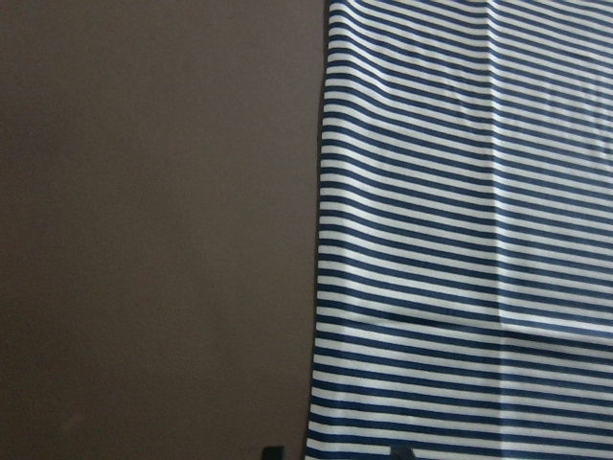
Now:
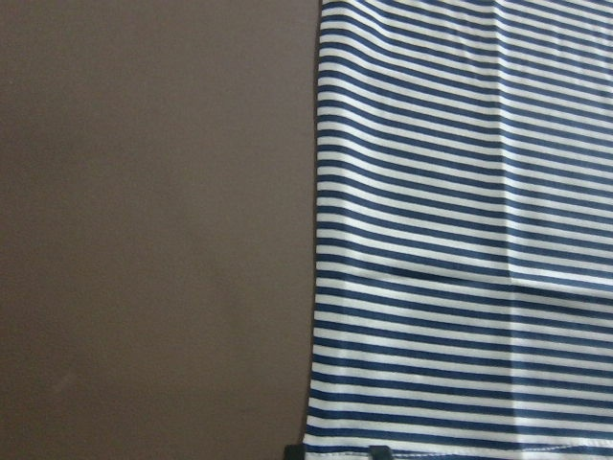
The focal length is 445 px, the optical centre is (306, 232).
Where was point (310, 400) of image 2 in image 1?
[308, 440]
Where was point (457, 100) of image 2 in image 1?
[452, 152]
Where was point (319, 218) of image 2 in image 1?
[320, 265]
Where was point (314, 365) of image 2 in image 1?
[313, 407]
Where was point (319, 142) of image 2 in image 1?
[321, 193]
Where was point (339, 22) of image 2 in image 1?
[343, 80]
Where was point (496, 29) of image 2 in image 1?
[491, 85]
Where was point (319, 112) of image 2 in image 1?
[322, 164]
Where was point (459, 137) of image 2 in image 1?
[454, 188]
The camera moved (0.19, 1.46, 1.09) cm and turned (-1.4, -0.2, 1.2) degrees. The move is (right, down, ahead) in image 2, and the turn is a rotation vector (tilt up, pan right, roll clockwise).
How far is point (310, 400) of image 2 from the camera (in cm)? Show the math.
Match in image 1: (308, 440)
Lens distortion: small
Without the rotation = (308, 440) rotated by (1.4, 0.2, -1.2) degrees = (314, 427)
Disparity in y = 427 - 400 = 27 px
Pixels from centre = 427 - 232 = 195 px
Depth = (focal length · move down - pixels from centre · move ahead) / disparity = (445 · 1.46 - 195 · 1.09) / 27 = (649.7 - 212.55) / 27 = 437.15 / 27 = 16.2 cm
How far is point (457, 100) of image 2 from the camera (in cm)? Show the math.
Match in image 1: (452, 152)
Lens distortion: small
Without the rotation = (452, 152) rotated by (1.4, 0.2, -1.2) degrees = (453, 138)
Disparity in y = 138 - 100 = 38 px
Pixels from centre = 138 - 232 = -94 px
Depth = (focal length · move down - pixels from centre · move ahead) / disparity = (445 · 1.46 - (-94) · 1.09) / 38 = (649.7 - (-102.46)) / 38 = 752.16 / 38 = 19.8 cm
